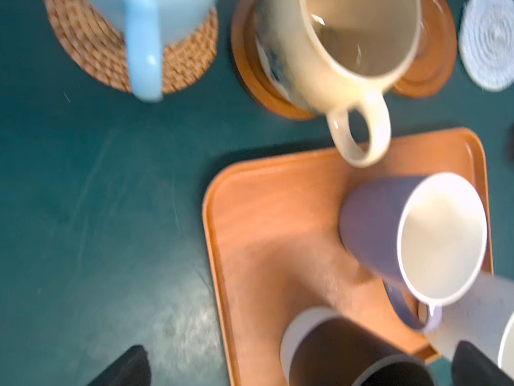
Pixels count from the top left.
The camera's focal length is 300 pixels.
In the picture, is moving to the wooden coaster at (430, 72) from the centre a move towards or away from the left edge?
Away from
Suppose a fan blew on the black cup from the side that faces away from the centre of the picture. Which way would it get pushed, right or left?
Left
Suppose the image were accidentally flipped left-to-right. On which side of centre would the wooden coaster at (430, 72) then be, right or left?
Left
